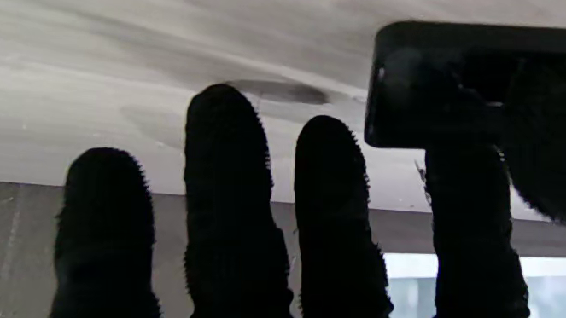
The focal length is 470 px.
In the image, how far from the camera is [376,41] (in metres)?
0.078

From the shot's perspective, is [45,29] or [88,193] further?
[88,193]

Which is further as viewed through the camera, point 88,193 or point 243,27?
point 88,193

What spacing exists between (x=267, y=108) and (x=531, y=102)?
76mm

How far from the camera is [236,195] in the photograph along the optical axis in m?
0.095

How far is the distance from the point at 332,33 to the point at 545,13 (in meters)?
0.035

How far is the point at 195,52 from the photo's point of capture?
9.4cm

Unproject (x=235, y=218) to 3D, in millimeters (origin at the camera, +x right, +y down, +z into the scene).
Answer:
(-8, 11, 94)

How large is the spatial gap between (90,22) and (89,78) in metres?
0.032

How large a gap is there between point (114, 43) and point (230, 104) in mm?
24

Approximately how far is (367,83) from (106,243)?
6.5cm

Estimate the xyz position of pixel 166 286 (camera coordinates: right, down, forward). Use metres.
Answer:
(-0.085, 0.098, 0.390)

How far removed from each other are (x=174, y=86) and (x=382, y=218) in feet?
1.355

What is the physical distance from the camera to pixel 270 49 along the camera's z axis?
9.0 cm

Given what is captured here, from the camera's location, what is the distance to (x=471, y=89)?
0.084 m

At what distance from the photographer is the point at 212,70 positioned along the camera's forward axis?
0.339 ft

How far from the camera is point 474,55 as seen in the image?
2.88 inches

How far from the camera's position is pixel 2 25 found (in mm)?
90

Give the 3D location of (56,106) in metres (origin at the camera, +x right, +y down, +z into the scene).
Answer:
(-0.062, -0.015, 0.144)

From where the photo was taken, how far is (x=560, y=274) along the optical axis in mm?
643
